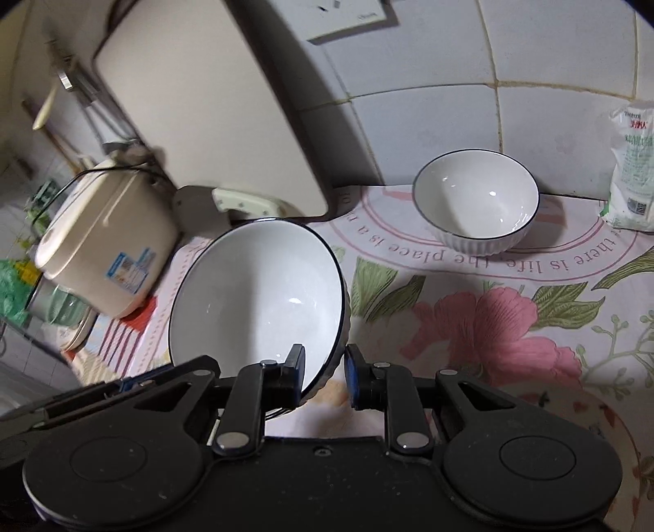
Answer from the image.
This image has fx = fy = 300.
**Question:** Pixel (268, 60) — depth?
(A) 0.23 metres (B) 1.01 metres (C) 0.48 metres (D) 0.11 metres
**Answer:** A

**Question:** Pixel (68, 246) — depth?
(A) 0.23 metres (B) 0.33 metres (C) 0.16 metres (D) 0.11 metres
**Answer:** B

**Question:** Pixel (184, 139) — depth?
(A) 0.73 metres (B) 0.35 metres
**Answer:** B

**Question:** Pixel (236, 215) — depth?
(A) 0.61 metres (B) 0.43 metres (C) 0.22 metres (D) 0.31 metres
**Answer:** B

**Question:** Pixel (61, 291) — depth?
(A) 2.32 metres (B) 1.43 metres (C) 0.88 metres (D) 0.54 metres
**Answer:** D

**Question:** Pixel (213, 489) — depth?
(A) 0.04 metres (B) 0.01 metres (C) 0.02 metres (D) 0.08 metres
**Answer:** A

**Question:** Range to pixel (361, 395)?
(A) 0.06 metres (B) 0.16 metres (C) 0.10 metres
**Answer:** C

